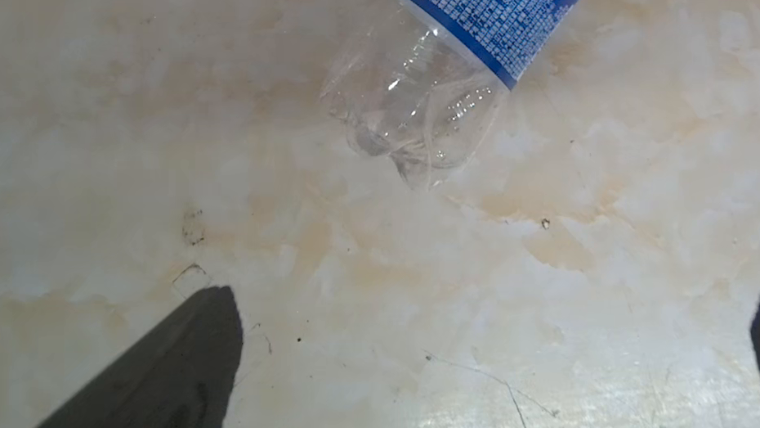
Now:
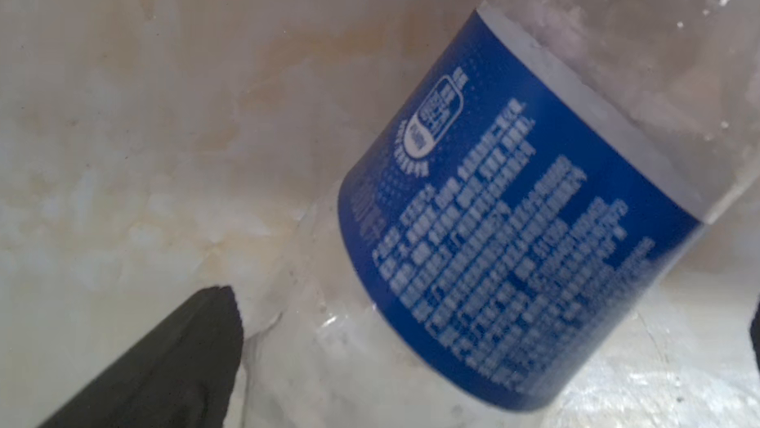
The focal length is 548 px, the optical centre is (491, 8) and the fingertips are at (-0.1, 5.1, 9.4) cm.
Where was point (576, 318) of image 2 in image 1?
[523, 22]
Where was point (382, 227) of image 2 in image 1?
out of view
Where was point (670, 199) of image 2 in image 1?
out of view
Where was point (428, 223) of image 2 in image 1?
out of view
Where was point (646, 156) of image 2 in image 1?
out of view
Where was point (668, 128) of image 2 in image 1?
out of view
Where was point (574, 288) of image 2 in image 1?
[522, 5]
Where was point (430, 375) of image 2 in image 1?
[456, 55]
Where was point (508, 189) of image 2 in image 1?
out of view
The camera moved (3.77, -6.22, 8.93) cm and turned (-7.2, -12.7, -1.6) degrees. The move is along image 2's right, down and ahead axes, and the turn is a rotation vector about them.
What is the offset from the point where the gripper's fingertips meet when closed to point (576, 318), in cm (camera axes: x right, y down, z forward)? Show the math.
Match in image 1: (523, 22)
Lens distortion: small
Corrected for the turn = (523, 22) rotated by (7.2, 12.7, 1.6) degrees = (650, -45)
Parallax in y = -45 − 318 = -363 px
Pixels from centre = -45 − 8 = -53 px
Depth = (focal length × move down − pixels from centre × move ahead) ÷ parallax = (548 × (-6.22) − (-53) × 8.93) ÷ (-363) = (-3408.56 − (-473.29)) ÷ (-363) = -2935.27 ÷ (-363) = 8.1 cm
Right of the camera ≈ 1.3 cm
Down from the camera ≈ 4.3 cm
Offset = (right, down, depth) − fingertips = (1.3, 4.3, 8.1) − (-0.1, 5.1, 9.4) = (1.4, -0.8, -1.3) cm
Between the fingers? maybe
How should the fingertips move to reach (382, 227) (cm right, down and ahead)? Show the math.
Match in image 1: out of view, so can't triangulate
Estimated depth ≈ 8.7 cm
Right of the camera ≈ -1.8 cm
Down from the camera ≈ 3.3 cm
Offset = (right, down, depth) − fingertips = (-1.8, 3.3, 8.7) − (-0.1, 5.1, 9.4) = (-1.7, -1.8, -0.7) cm
Between the fingers? no
